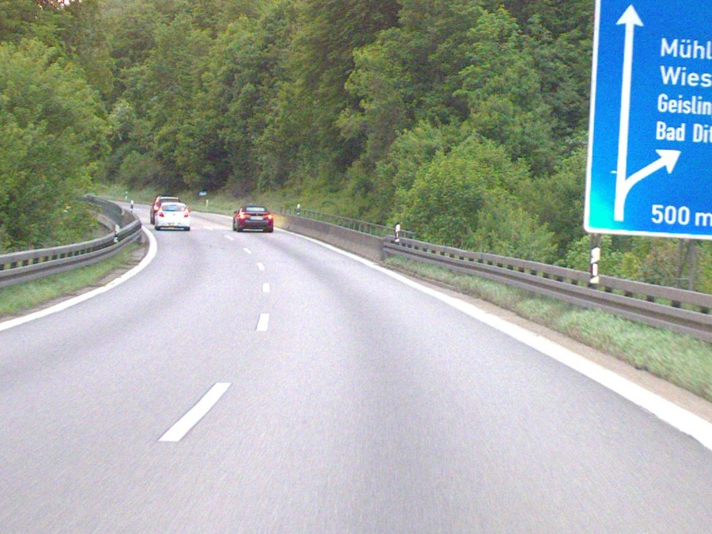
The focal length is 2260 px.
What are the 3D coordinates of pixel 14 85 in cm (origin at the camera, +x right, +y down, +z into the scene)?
(-1039, -551, 6913)

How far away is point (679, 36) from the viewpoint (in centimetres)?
4471

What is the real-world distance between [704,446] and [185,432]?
12.7 feet

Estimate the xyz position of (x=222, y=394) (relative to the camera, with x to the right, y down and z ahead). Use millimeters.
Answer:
(-1223, 1168, 20775)

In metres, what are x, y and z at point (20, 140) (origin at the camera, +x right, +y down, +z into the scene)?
(-8.78, -3.28, 59.40)

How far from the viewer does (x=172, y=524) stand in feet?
39.0

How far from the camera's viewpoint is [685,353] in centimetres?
2472

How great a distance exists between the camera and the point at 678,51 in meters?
44.7

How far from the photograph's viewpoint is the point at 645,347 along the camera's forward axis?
27870 mm

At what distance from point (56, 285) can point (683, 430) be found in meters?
28.3

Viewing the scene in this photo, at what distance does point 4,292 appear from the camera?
131ft

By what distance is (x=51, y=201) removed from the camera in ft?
230

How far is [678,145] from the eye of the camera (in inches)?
1761

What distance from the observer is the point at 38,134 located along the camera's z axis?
194ft
